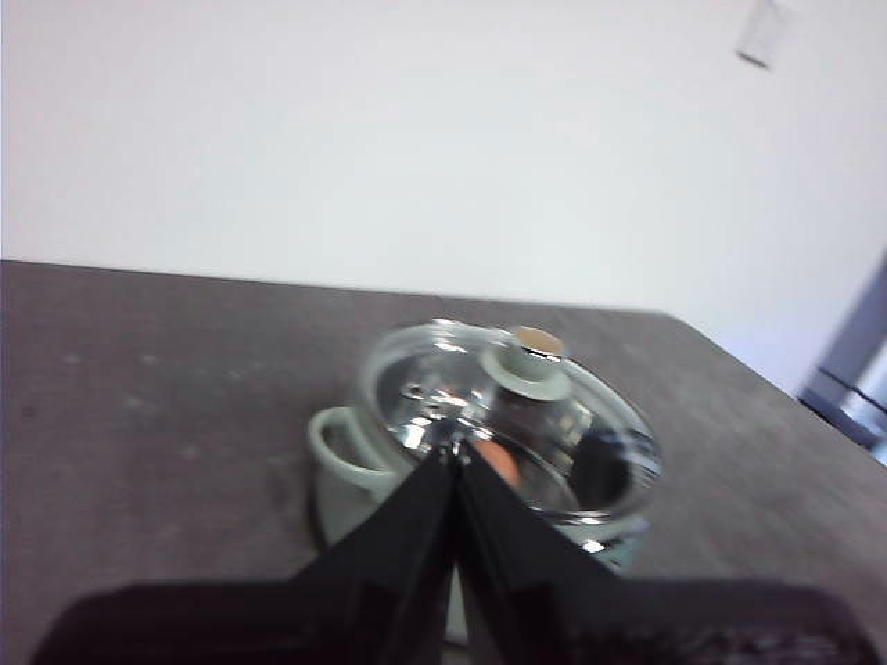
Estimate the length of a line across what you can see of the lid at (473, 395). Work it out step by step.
True span ≈ 23.0 cm
Endpoints: (370, 354), (658, 469)
Span in pixels = √((658 − 370)² + (469 − 354)²) = 310 px
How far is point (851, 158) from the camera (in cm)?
124.3
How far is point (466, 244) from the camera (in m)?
0.956
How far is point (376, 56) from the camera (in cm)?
75.1
